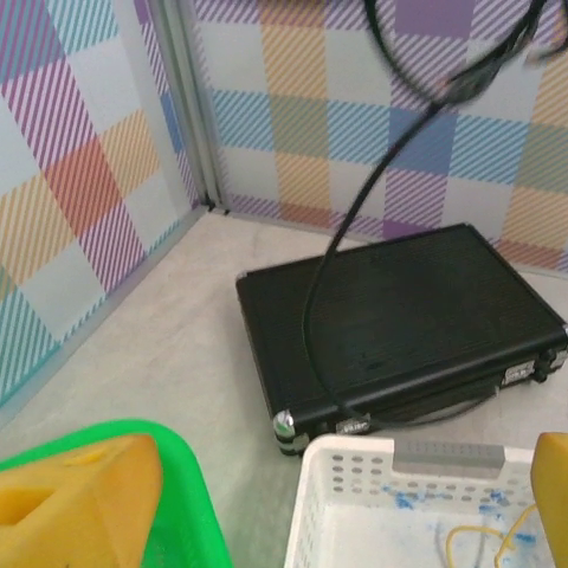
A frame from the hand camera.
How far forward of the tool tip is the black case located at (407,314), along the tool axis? About 33.5 centimetres
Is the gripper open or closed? It is open.
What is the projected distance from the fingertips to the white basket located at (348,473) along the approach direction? About 19.0 centimetres
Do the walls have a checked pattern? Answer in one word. Yes
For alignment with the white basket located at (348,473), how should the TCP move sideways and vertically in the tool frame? Right 0.5 centimetres, then down 21.6 centimetres
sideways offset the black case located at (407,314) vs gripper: Right 6.6 centimetres
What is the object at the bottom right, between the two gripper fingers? It is a white plastic basket with small holes in its side.
